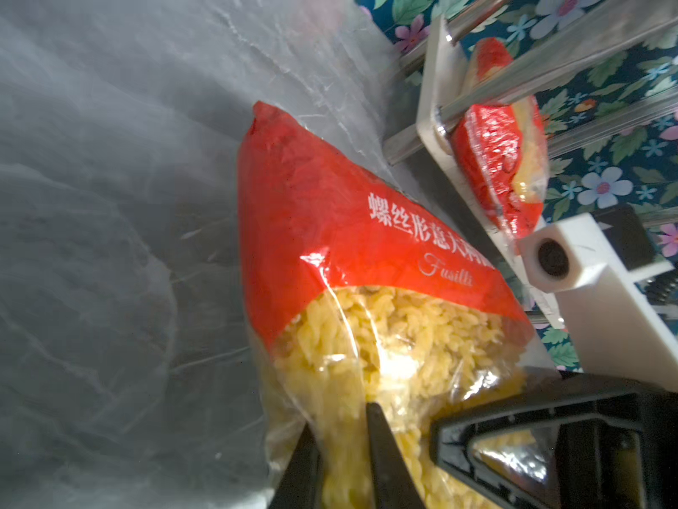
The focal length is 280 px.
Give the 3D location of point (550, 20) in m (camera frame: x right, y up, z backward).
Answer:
(0.311, 0.319, -0.407)

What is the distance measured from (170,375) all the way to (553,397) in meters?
0.168

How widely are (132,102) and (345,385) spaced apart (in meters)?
0.167

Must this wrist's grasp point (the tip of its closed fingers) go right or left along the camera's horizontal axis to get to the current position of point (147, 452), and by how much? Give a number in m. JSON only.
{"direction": "left", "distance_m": 0.086}

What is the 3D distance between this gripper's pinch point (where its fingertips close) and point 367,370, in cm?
1.7

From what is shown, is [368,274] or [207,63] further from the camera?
[207,63]

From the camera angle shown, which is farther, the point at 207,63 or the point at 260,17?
the point at 260,17

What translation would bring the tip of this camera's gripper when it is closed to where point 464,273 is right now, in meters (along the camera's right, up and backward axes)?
(0.061, 0.043, -0.047)

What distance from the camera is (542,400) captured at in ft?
0.361

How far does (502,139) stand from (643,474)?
0.223 meters

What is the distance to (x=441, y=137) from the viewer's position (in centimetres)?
26.1

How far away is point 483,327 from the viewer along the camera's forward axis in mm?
139

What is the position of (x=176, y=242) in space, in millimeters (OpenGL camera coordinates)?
(-84, 6, -151)

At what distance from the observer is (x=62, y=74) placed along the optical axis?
0.132 meters

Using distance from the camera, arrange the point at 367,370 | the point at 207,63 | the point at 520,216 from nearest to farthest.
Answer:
1. the point at 367,370
2. the point at 207,63
3. the point at 520,216

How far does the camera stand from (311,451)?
71mm

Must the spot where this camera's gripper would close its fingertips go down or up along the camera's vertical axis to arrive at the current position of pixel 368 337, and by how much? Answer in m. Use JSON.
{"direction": "up", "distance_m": 0.025}

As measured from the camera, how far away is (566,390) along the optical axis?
112mm

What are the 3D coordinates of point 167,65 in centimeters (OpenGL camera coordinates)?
(-9.7, 10.0, -16.6)

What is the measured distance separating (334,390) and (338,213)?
0.056 meters

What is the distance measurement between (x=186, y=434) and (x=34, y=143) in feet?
0.444

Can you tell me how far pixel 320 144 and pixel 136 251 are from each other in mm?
99

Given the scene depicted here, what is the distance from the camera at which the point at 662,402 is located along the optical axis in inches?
4.08

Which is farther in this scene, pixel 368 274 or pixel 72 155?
pixel 72 155

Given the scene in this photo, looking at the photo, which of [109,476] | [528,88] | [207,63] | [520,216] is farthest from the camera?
[520,216]

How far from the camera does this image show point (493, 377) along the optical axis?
13.1 cm

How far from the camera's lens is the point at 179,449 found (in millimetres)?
134
